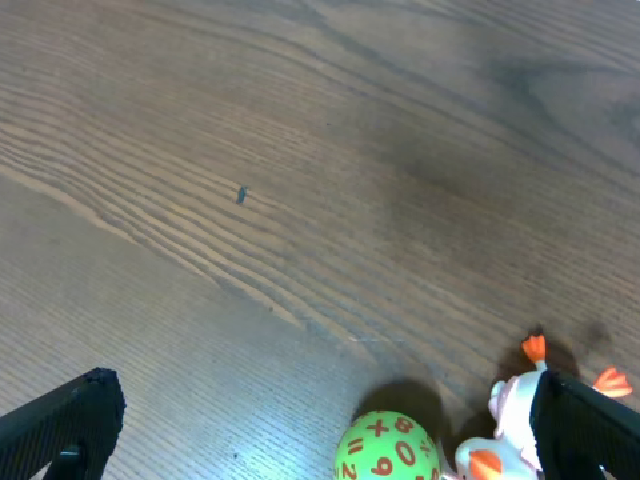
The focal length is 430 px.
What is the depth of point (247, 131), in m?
0.368
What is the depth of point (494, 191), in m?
0.331
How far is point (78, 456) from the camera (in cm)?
8.4
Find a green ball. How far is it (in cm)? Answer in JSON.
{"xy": [386, 448], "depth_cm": 25.2}
